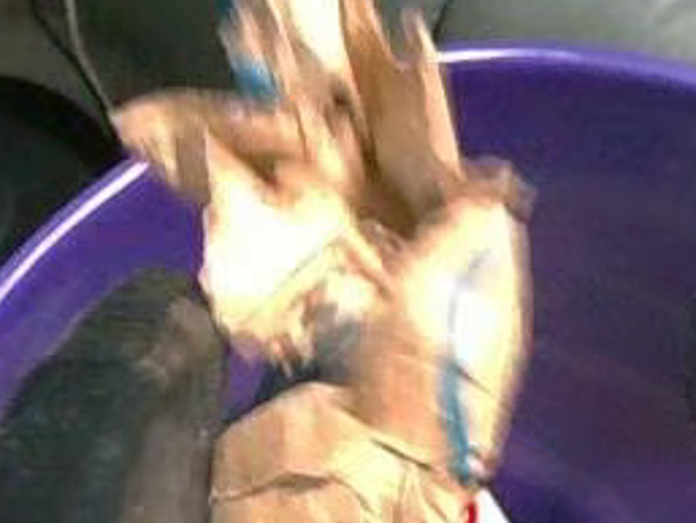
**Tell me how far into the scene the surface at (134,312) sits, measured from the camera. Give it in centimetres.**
About 9.7 centimetres.

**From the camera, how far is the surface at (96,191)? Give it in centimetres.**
Close to 24.8 centimetres.

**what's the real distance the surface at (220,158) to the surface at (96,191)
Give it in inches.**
Around 6.0 inches.

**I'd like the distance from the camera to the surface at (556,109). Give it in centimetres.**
Around 26.8 centimetres.

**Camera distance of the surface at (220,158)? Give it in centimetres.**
Its depth is about 10.2 centimetres.

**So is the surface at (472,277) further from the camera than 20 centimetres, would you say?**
No.

